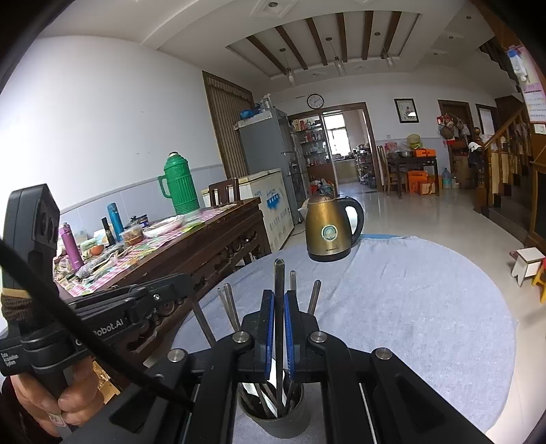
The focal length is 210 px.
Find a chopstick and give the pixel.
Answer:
(279, 307)

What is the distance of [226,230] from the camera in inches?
30.60

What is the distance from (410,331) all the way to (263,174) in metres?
1.944

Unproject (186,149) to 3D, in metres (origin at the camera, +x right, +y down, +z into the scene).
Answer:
(-0.914, -0.927, 1.837)

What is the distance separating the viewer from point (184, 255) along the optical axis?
57.2 centimetres

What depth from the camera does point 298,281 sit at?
593mm

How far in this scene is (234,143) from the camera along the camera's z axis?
2683 millimetres

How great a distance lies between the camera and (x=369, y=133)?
362.7 cm

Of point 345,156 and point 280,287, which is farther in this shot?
point 345,156

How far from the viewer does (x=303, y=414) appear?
187 millimetres

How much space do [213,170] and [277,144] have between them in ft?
3.269

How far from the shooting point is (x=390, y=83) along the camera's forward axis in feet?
9.499

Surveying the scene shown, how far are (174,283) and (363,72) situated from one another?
15.691 feet

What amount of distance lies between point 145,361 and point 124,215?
1191 mm

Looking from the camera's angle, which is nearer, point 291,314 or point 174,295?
point 291,314

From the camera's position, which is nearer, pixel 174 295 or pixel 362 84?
pixel 174 295

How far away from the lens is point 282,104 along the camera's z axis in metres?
3.877

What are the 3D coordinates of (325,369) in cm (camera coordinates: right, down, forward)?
(1.8, 4.6, 6.4)

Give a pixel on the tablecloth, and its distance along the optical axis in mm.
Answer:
(409, 307), 368 mm
